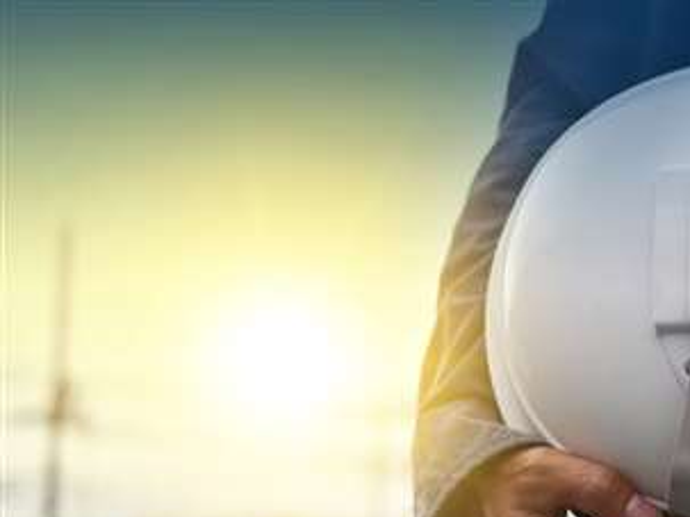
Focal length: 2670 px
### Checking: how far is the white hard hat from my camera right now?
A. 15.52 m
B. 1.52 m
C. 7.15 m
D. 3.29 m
B.

